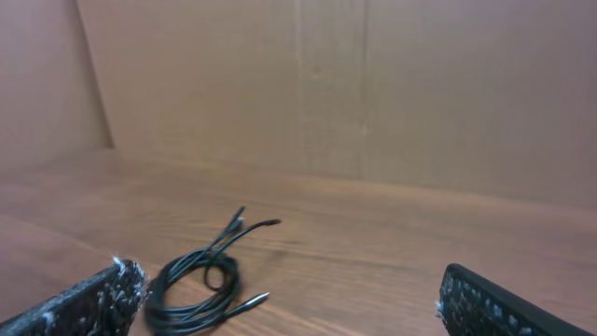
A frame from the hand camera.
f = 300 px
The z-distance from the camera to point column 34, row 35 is eighty-three centimetres.
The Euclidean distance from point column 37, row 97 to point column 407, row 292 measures one hundred six centimetres.
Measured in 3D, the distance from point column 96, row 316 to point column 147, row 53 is eighty-five centimetres.
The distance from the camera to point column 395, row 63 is fifty-five centimetres.
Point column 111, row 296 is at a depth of eight centimetres.
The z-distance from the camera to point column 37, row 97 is eighty-six centimetres.
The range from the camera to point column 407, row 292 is thirty-five centimetres.
